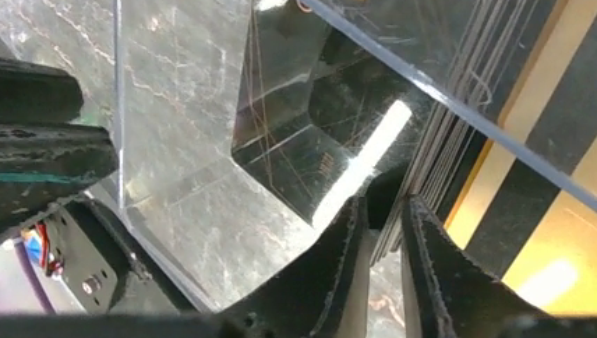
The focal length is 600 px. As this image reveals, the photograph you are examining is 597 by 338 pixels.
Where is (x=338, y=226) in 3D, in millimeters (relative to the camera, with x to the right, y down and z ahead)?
(8, 11, 119)

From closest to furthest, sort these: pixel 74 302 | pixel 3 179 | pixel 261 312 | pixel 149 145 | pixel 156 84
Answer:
pixel 261 312
pixel 3 179
pixel 156 84
pixel 149 145
pixel 74 302

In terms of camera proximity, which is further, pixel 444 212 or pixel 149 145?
pixel 149 145

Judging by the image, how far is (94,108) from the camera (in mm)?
306

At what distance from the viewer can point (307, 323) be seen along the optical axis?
7.5 cm

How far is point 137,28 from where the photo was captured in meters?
0.245

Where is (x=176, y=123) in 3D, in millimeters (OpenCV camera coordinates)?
(-49, -19, 257)

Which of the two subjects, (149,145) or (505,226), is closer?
(505,226)

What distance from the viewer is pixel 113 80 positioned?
27.1cm

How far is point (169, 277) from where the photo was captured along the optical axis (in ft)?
1.117

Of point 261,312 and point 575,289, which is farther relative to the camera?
point 575,289

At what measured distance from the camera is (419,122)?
5.29 inches

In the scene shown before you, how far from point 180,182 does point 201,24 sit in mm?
85

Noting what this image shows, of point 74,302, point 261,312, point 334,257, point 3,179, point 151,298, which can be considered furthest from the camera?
point 74,302

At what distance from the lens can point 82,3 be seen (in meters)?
0.268

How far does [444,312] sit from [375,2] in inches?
2.42

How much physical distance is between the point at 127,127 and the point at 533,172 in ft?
0.668

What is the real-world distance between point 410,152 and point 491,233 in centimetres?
3.5

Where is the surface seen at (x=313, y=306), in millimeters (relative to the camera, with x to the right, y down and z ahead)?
(2, 18, 82)

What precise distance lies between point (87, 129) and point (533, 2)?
10.0cm

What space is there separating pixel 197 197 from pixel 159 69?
58 millimetres

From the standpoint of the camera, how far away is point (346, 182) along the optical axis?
0.508ft

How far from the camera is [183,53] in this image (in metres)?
0.231
